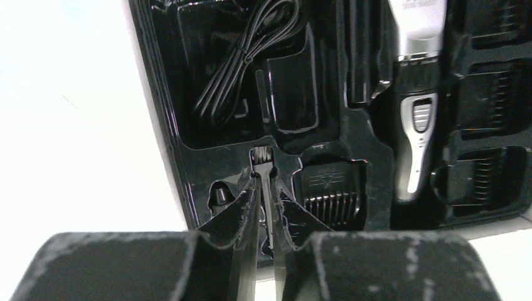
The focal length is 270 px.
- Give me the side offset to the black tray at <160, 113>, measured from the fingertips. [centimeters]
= left by 5.9
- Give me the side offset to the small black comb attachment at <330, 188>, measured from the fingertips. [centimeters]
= right by 4.7
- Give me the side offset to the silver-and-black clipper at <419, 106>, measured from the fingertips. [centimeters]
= right by 10.1
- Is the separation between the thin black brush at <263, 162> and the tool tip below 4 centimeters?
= Yes.
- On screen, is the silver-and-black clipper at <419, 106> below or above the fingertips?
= Above.
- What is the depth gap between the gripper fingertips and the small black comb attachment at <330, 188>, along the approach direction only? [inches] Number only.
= 0.9
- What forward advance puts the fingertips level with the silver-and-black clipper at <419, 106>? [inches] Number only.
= 2.1
